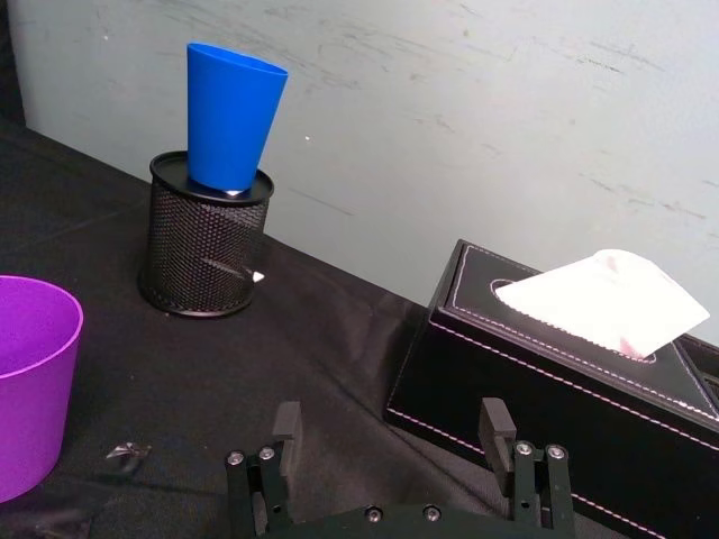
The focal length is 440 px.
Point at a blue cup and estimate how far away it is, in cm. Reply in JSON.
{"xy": [236, 89], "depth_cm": 26.0}
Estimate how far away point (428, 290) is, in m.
0.725
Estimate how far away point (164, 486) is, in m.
0.212
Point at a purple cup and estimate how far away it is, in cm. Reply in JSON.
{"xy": [41, 317], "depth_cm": 18.8}
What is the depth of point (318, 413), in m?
0.280
